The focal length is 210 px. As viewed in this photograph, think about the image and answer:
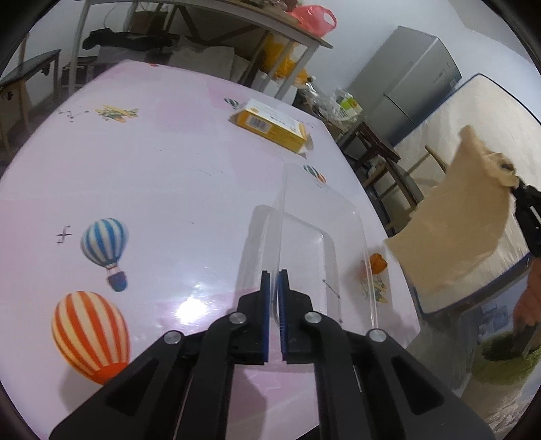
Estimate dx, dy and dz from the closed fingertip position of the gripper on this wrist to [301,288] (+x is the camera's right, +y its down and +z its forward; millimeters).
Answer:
(29, 21, 51)

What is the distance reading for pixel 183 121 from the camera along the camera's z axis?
25.2cm

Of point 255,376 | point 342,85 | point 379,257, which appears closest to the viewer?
point 255,376

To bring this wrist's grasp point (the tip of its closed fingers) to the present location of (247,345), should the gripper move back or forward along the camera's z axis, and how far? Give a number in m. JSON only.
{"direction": "back", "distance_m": 0.065}

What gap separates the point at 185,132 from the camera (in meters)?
0.240

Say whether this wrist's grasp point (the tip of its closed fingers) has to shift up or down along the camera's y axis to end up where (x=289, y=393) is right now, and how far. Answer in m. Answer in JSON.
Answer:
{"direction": "down", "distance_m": 0.096}

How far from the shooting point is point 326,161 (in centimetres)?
39.0

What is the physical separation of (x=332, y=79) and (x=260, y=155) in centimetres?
214.7

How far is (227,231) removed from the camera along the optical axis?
0.188 m

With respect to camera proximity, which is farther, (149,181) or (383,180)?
(383,180)

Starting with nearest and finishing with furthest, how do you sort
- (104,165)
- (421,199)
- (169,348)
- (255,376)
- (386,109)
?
(169,348)
(255,376)
(104,165)
(421,199)
(386,109)

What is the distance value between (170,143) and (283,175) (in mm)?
152

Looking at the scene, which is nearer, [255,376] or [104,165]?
[255,376]

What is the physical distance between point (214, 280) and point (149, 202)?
0.091 metres

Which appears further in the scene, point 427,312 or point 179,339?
point 427,312

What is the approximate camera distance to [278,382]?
128 millimetres

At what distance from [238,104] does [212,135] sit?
0.519ft

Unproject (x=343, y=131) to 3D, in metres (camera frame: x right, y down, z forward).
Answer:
(0.610, -0.792, 1.530)

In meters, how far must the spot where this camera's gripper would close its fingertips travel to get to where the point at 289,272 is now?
0.058

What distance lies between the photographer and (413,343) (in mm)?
929

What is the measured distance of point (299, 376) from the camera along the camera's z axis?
0.137 metres

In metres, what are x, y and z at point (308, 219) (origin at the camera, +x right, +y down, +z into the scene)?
(0.045, -0.009, 0.241)

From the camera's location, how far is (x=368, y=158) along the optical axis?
129.9cm

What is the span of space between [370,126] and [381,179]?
52.5cm

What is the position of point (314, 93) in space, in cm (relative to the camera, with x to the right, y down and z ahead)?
(38.1, -114.1, 148.9)

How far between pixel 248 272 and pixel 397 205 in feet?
5.640

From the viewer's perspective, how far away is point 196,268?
0.154 m
